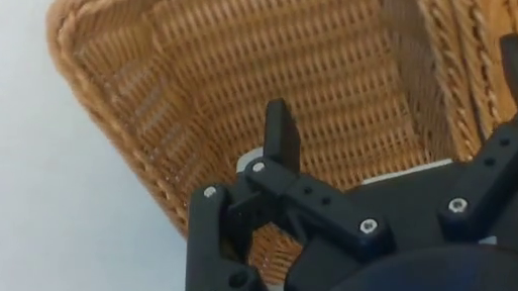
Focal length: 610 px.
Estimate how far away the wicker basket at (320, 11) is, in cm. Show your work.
Real span: about 19.9 cm
Opposite edges: (88, 111), (452, 15)
Span in the image = sqrt((452 - 88)^2 + (111 - 15)^2) = 376 px
Depth = focal length * real span / span in the image = 610 * 19.9 / 376 = 32.3 cm
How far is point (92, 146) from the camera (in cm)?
43.4
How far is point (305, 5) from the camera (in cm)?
35.5
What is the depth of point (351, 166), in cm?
43.6
